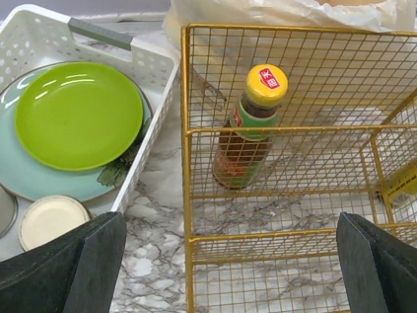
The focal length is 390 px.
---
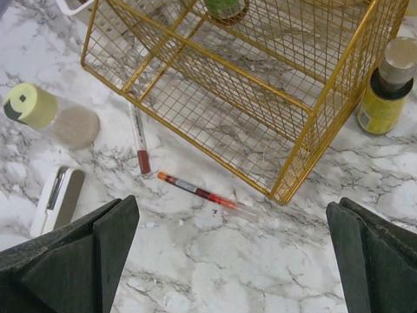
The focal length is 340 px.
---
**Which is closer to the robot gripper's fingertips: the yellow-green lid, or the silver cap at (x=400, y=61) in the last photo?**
The silver cap

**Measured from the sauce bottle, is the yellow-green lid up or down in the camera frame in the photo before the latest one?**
Up

